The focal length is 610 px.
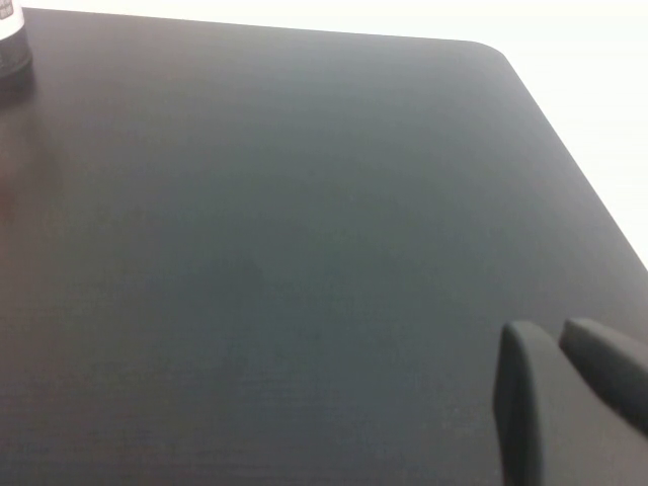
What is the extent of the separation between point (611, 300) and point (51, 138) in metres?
0.32

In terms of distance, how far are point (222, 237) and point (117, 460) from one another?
0.12 metres

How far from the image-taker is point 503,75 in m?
0.53

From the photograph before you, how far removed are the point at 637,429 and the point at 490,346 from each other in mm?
209

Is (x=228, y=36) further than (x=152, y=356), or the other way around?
(x=228, y=36)

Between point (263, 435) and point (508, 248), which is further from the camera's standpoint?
point (508, 248)

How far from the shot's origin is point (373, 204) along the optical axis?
0.35 m

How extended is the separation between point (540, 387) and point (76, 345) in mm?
204

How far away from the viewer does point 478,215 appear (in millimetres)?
359

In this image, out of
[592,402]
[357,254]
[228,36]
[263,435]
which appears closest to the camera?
[592,402]

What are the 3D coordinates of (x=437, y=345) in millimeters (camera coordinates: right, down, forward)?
(55, 43, 275)

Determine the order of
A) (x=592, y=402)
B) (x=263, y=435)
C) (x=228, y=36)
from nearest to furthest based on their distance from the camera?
(x=592, y=402) → (x=263, y=435) → (x=228, y=36)

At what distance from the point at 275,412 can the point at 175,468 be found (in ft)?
0.14

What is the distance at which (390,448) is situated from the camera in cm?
23.2

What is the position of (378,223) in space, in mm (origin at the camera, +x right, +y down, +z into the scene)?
(35, -15, 335)

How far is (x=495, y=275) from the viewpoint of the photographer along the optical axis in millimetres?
319

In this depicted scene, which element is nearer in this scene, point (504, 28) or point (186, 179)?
point (186, 179)

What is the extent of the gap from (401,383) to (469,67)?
1.192ft

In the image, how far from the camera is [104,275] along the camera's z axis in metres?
0.27

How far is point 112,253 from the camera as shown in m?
0.28

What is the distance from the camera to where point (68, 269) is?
274mm

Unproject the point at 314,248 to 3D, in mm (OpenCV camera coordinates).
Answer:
(-1, -1, 311)

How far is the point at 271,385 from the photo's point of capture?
0.24 m
